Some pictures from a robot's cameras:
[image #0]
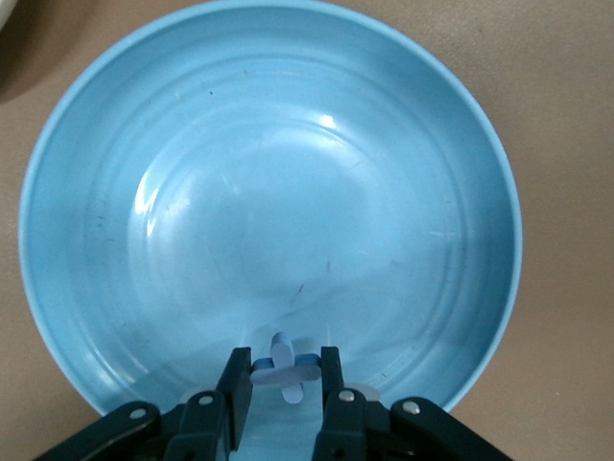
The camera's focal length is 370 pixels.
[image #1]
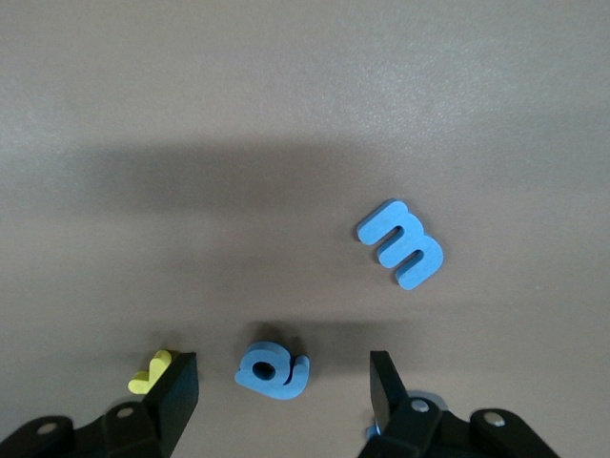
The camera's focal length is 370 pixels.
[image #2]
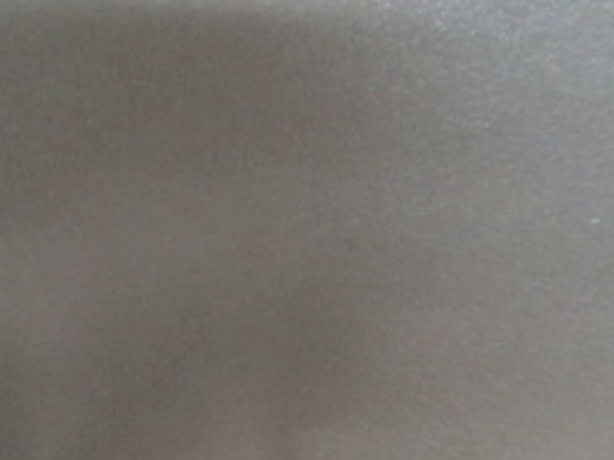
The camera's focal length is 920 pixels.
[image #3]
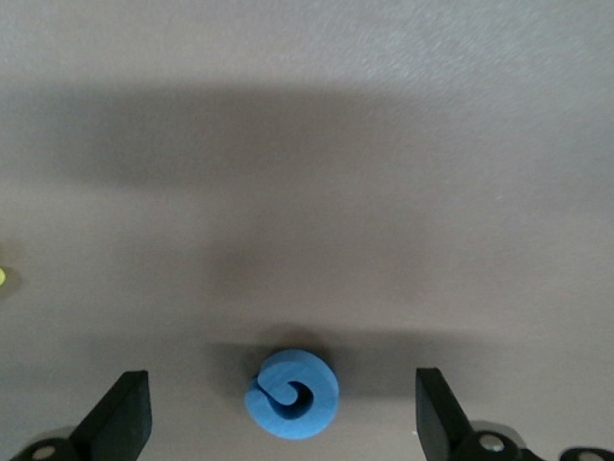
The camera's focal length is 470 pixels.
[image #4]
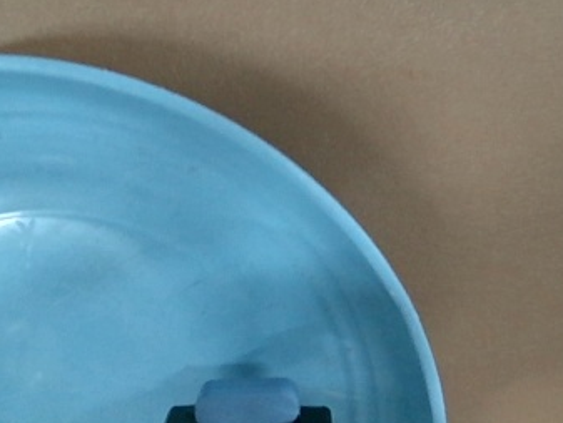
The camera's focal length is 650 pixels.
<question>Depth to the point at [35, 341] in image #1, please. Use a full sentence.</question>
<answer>The distance between the lens and the point at [35, 341] in image #1 is 18.2cm.</answer>
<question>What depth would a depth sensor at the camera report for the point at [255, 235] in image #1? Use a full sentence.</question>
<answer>The depth of the point at [255, 235] in image #1 is 16.6cm.</answer>
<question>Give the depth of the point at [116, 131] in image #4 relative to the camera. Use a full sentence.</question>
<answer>From where the picture was taken, the point at [116, 131] in image #4 is about 14.8cm away.</answer>
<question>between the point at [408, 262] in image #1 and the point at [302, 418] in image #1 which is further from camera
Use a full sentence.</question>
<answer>As for the point at [408, 262] in image #1 and the point at [302, 418] in image #1, the farther away is the point at [302, 418] in image #1.</answer>
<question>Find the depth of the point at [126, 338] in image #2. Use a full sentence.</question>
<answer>The point at [126, 338] in image #2 sits 14.1cm from the camera.</answer>
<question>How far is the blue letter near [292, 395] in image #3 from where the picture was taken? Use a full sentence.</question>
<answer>The blue letter near [292, 395] in image #3 appears at a camera distance of 16.5cm.</answer>
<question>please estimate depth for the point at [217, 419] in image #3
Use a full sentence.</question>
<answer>The camera's distance to the point at [217, 419] in image #3 comes out to 17.7cm.</answer>
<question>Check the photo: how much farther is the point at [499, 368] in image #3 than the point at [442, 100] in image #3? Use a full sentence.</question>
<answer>Taking the point at [442, 100] in image #3 as the reference, the point at [499, 368] in image #3 is farther away by 2.5cm.</answer>
